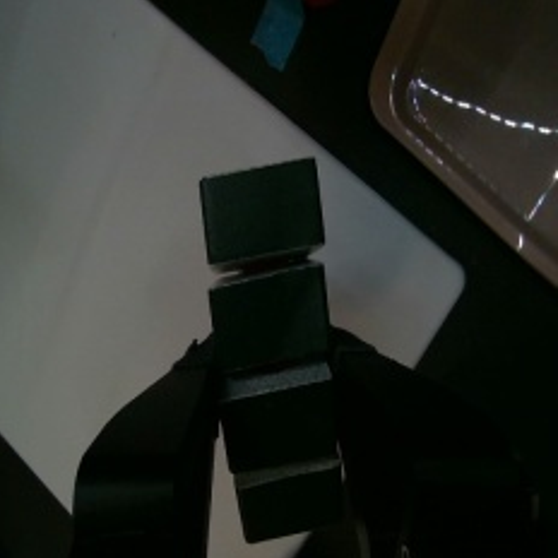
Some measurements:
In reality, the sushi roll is 0.033 m wide.
